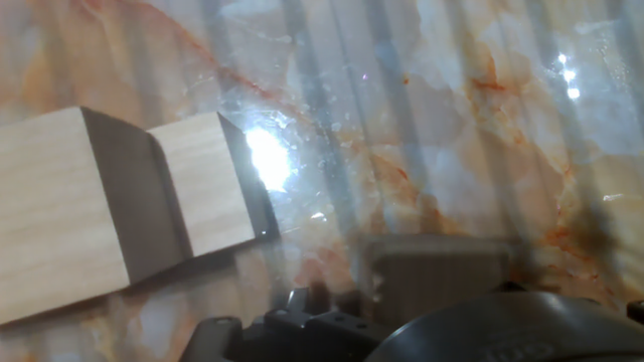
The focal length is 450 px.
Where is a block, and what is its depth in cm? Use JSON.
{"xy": [93, 235], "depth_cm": 13.8}
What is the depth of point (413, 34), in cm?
25.9
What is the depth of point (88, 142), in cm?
13.9
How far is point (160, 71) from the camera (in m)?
0.256
